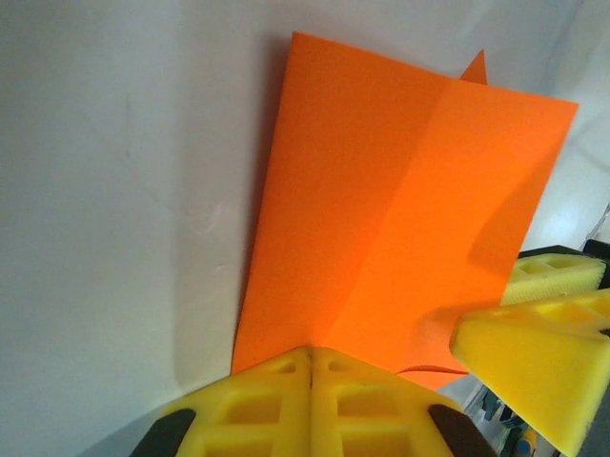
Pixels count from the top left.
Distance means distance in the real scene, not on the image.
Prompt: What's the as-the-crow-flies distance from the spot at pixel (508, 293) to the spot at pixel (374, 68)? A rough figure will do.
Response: Looks like 10 centimeters.

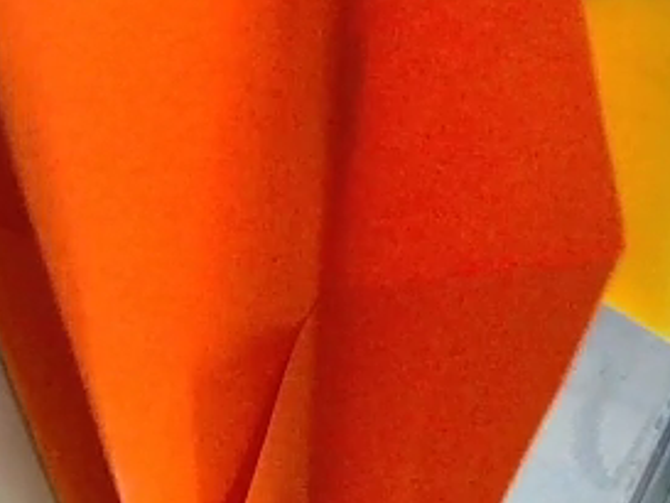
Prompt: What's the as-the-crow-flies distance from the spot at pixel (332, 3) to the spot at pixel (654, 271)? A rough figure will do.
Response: Looks like 4 centimeters.

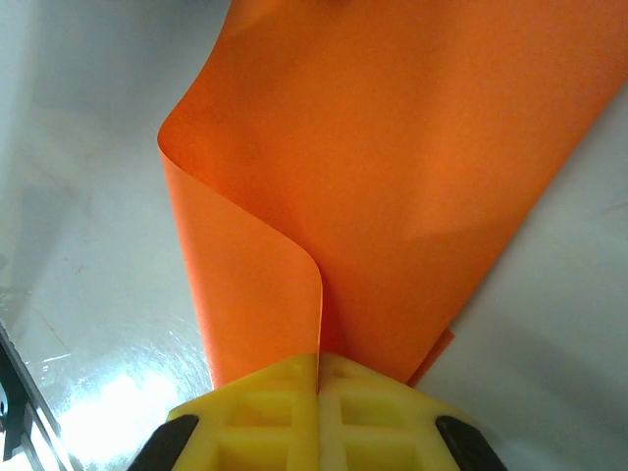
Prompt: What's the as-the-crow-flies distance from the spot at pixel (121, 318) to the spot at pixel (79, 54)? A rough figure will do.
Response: Looks like 12 centimeters.

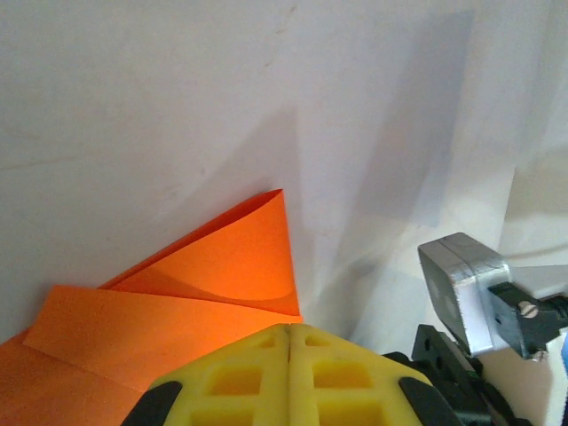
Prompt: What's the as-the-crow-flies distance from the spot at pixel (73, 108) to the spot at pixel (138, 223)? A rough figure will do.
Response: Looks like 3 centimeters.

